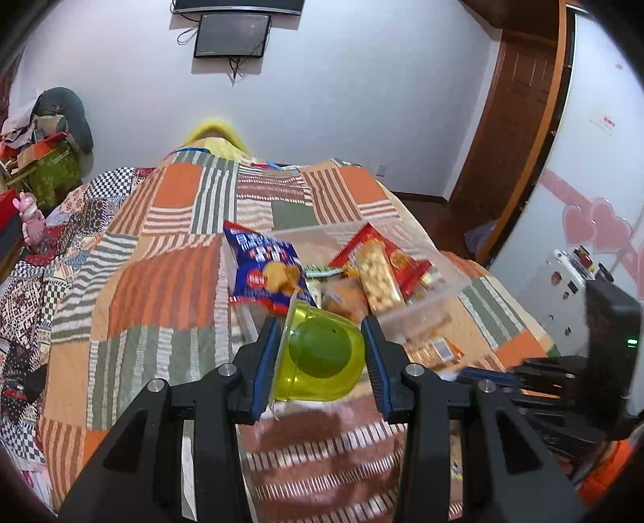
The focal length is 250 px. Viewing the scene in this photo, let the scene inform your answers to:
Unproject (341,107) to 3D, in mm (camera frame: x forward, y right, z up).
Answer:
(1413, 121, 1013)

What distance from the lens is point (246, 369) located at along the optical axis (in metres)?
0.079

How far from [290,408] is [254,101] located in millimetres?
1543

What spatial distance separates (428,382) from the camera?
0.226 ft

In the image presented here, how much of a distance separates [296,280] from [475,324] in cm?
26.6

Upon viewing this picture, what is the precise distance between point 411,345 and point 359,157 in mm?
1711

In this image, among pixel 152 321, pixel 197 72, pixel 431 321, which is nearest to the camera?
pixel 152 321

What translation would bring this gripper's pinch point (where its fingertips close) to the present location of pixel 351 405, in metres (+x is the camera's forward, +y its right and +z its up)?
(0.068, 0.027, -0.099)

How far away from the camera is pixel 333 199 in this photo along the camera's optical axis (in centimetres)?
66.6

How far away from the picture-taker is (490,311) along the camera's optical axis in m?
0.314

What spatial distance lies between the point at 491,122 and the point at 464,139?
1.181 feet

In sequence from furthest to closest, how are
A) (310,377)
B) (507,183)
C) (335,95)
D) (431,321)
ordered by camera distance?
(507,183) → (335,95) → (431,321) → (310,377)

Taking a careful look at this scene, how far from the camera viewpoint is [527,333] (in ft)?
0.914

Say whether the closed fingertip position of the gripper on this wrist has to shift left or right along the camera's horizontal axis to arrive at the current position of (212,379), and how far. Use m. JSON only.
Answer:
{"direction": "left", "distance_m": 0.036}

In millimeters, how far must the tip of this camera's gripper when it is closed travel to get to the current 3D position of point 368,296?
116

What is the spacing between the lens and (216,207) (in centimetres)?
53.0

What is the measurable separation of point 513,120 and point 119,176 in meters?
2.538

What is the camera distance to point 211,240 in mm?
413

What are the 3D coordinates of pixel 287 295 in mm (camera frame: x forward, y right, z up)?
(211, -30, -30)

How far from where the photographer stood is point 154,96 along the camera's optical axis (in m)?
0.945

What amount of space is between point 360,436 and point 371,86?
1.798 m

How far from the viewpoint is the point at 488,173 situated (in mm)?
1681

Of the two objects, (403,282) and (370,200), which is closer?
(403,282)

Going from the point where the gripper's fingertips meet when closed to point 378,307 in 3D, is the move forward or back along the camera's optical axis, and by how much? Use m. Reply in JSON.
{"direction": "forward", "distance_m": 0.095}

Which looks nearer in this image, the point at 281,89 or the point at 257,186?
the point at 257,186

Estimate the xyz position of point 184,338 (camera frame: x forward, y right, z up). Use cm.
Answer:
(23.5, -15.4, -8.7)

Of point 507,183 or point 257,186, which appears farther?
point 507,183
